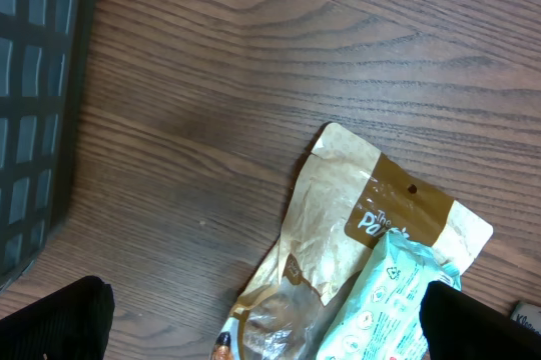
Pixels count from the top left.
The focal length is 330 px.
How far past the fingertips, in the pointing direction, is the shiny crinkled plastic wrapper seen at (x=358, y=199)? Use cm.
12.1 centimeters.

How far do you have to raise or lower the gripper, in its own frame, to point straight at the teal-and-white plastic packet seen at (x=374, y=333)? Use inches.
Down: 4.4 inches.

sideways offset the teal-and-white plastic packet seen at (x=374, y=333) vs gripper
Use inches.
Right: 2.9 inches.

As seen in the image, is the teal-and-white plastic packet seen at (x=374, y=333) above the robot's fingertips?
No.

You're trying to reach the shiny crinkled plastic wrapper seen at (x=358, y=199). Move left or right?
Right.

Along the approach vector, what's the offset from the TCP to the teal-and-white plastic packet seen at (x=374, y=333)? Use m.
0.077 meters.

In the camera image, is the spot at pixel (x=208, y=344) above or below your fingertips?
Below.

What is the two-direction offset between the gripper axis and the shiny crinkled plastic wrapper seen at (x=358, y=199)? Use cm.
Right: 6.5 centimeters; down: 3.6 centimeters.

